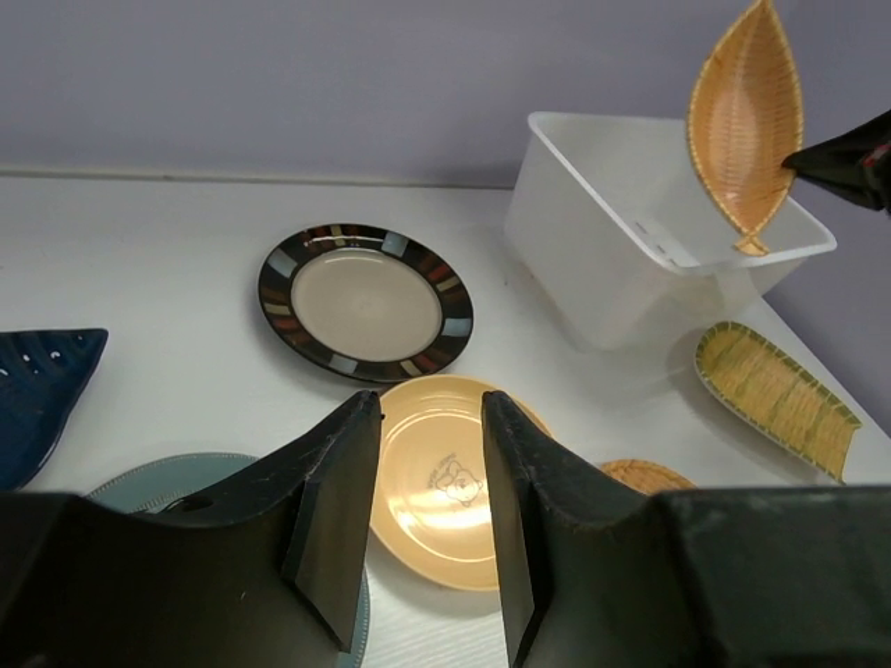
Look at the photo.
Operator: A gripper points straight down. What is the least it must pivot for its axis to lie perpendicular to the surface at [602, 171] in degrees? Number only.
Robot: 86
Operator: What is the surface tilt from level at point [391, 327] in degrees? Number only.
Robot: 1
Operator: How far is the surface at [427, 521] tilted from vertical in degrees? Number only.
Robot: 85
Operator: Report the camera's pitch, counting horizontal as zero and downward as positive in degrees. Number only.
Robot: 45
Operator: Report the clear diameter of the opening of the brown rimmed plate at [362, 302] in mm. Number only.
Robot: 198
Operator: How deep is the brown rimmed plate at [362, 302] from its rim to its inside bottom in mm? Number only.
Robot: 16
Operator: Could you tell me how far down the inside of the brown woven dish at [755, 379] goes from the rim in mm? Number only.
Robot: 25
